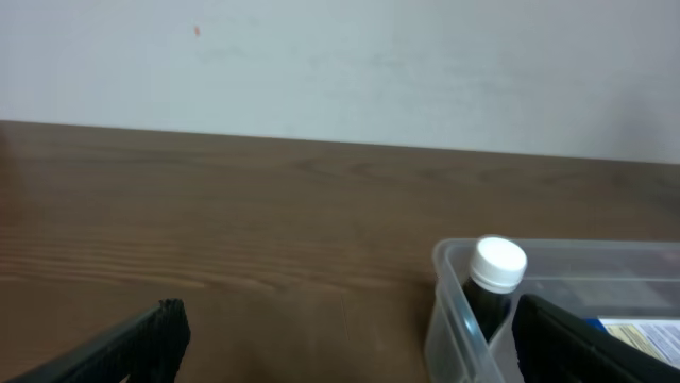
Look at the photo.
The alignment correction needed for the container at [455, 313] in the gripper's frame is 0.06 meters to the right and 0.07 meters down.
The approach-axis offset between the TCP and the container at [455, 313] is 0.07 meters.
